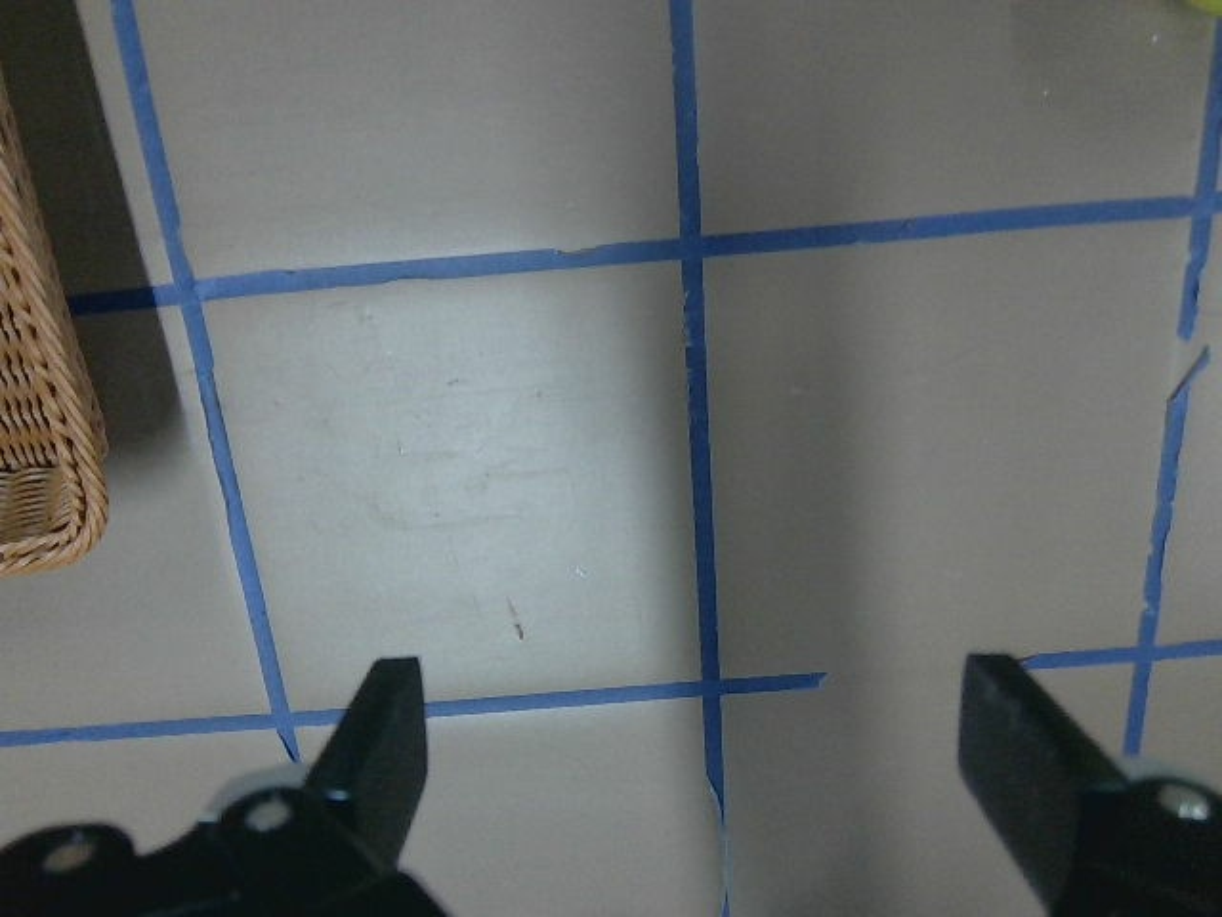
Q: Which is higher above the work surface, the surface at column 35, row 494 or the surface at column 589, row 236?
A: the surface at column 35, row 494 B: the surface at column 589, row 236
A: A
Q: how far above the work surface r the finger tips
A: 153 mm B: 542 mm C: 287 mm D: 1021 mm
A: C
